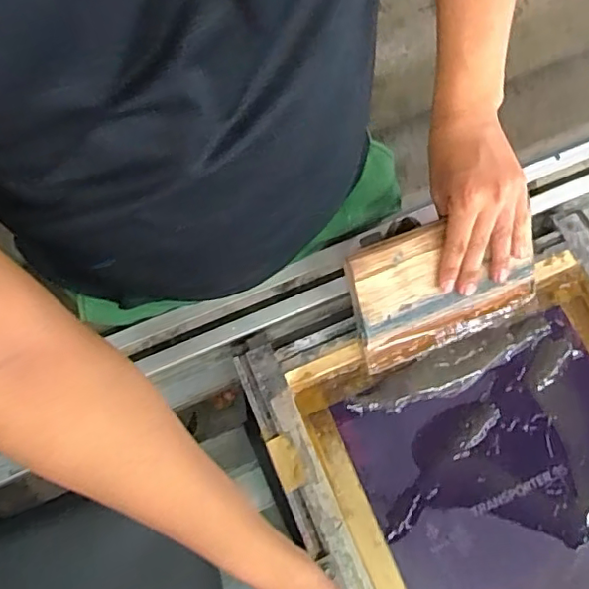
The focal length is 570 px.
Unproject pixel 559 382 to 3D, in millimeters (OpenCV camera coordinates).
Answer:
(257, 85, 549)

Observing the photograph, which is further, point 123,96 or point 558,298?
point 558,298

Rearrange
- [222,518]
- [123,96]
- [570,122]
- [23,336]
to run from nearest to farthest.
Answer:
1. [123,96]
2. [23,336]
3. [222,518]
4. [570,122]

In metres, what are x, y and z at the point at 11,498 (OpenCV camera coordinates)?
(-0.440, 0.316, 0.878)

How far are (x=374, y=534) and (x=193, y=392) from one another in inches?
8.30

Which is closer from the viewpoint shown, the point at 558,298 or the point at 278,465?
the point at 278,465

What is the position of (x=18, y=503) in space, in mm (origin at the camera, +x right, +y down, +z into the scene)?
(-430, 325, 880)

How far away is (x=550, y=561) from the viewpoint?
49.7 centimetres

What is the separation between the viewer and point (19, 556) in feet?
2.69

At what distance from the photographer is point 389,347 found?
0.53 meters

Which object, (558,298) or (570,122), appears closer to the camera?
(558,298)

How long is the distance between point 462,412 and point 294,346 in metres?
0.17

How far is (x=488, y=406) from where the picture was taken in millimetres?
546

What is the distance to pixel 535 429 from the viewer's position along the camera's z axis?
21.12 inches

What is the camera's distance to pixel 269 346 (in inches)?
21.50

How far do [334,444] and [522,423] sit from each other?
0.592 ft

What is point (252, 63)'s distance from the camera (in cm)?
26.4

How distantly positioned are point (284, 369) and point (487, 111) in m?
0.29

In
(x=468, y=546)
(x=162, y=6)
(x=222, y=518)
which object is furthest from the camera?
(x=468, y=546)

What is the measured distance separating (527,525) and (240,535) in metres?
0.28

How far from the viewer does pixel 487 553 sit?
49.9cm

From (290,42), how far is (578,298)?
0.45 metres

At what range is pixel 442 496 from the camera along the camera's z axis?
0.52 meters
